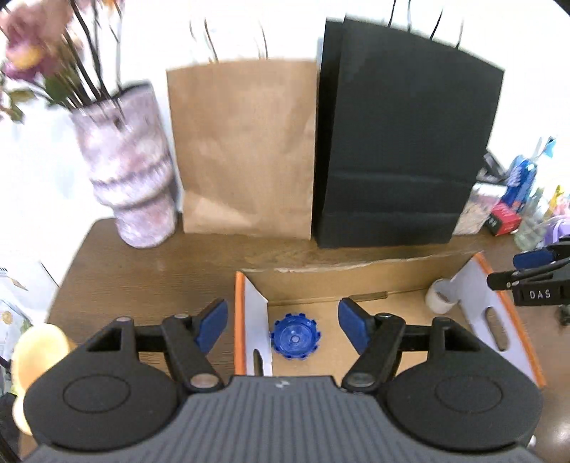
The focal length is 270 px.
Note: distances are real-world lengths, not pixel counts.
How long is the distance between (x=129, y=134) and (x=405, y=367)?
427mm

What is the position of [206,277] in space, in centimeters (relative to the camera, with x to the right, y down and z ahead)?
(-10.7, 5.5, 35.5)

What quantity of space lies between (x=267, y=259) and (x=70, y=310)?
31.9cm

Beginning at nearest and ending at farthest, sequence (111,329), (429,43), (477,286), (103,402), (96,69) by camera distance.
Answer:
(103,402)
(111,329)
(96,69)
(429,43)
(477,286)

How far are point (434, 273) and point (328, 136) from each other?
0.776 feet

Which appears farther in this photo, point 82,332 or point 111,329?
point 82,332

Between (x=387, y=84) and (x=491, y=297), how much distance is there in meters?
0.304

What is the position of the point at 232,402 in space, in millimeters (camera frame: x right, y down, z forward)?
(-12, 38, 52)

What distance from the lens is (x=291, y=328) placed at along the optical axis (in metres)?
0.290

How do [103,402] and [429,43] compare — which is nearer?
[103,402]

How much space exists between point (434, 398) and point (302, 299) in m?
0.282

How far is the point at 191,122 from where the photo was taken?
328mm

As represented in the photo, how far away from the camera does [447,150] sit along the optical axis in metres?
0.305

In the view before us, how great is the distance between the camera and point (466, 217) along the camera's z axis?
409 mm

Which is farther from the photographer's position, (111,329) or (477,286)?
(477,286)

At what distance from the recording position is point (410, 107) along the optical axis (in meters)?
0.269

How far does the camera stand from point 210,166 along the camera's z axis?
36.3cm

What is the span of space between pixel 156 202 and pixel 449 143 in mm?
432

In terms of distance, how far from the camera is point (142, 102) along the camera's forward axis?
0.261 meters

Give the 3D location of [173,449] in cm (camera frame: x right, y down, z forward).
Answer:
(-2.1, 4.0, 3.5)

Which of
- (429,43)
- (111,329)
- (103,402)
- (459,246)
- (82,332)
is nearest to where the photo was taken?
(103,402)

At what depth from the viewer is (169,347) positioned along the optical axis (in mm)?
76

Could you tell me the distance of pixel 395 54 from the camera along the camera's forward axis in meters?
0.227
